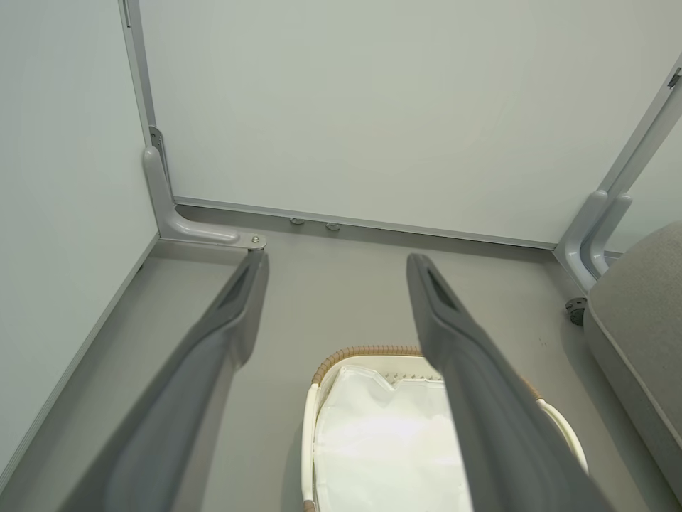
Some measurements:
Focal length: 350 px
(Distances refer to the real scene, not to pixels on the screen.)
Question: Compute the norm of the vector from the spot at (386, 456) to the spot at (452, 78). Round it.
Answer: 0.63 m.

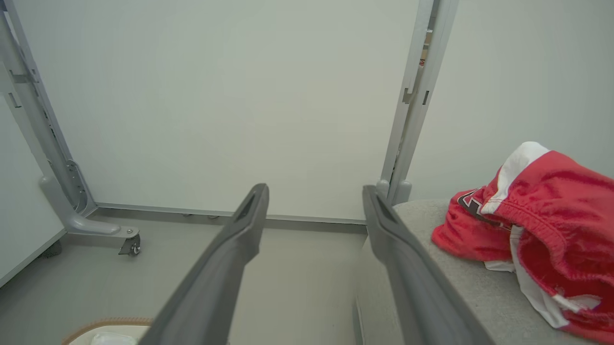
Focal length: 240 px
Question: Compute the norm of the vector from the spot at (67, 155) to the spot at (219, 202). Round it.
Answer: 0.48 m.

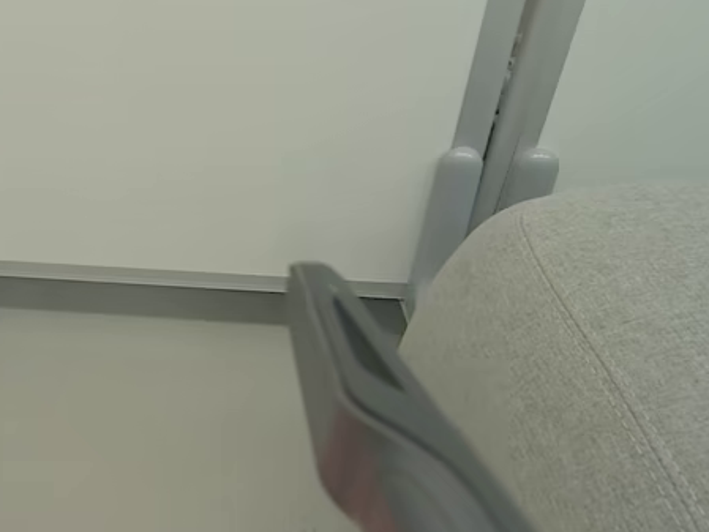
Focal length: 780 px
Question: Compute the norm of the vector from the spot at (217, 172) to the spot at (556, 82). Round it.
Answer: 0.31 m.

